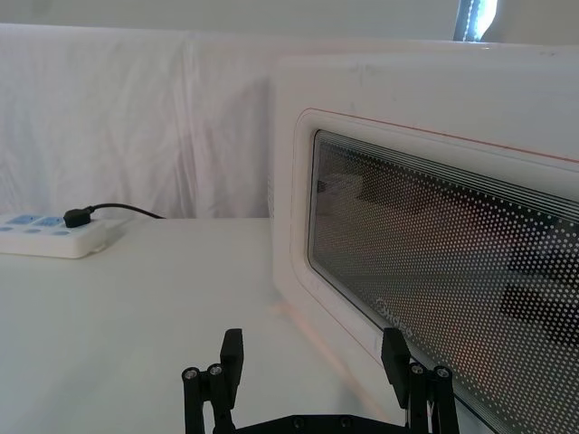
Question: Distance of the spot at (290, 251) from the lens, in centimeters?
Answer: 35.5 cm

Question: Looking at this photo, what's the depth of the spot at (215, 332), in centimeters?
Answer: 34.9 cm

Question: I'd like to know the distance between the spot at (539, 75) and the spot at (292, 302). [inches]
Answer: 11.3 in

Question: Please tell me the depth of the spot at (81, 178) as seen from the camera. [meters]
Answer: 0.629 m

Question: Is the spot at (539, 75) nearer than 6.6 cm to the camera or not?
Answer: No

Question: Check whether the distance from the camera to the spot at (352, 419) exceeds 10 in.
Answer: No

